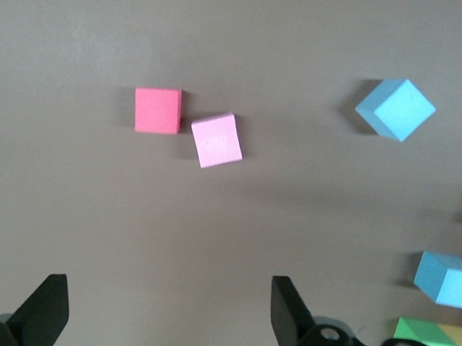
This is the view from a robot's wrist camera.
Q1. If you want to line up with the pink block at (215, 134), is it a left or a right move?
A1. right

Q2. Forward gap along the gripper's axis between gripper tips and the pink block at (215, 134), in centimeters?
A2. 32.5 centimeters

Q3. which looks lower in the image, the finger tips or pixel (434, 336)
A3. pixel (434, 336)

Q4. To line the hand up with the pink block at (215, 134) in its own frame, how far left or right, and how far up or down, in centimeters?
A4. 4.4 centimeters to the right, 7.7 centimeters up

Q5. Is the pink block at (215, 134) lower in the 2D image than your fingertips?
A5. no

